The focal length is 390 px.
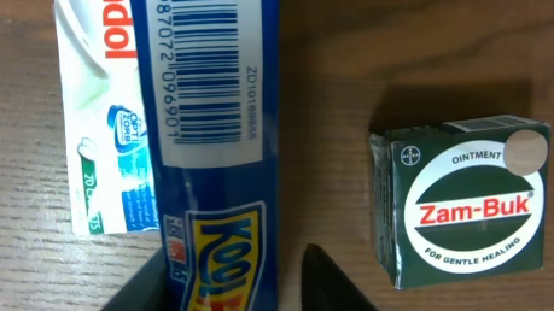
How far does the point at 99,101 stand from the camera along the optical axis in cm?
13.1

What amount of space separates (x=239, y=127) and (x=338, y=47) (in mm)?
113

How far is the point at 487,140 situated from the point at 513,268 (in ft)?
0.19

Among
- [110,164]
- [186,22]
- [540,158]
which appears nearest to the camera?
[186,22]

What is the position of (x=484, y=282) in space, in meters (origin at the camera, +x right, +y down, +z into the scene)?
(0.100, 0.062, 0.204)

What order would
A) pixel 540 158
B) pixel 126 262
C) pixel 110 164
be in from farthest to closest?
pixel 126 262
pixel 540 158
pixel 110 164

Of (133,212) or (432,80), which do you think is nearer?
(133,212)

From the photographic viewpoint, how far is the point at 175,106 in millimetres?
63

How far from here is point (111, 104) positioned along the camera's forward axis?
0.13 m

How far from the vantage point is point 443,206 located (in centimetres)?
16.0

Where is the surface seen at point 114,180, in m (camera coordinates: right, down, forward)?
(-0.059, 0.009, 0.139)

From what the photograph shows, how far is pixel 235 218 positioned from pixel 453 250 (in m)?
0.13

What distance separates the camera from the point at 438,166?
15.6 cm

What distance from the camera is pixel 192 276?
0.07 metres

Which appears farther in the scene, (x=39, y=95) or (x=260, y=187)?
(x=39, y=95)

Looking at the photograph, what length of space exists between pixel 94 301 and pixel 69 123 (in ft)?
0.32

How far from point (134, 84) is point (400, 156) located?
4.00 inches

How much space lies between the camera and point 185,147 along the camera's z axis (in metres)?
0.06

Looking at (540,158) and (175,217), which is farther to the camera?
(540,158)

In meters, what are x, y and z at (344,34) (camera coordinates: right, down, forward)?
(0.028, -0.051, 0.164)

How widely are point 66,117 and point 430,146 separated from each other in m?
0.14

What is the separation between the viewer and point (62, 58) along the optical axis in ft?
0.42

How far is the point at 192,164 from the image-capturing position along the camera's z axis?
2.55 inches
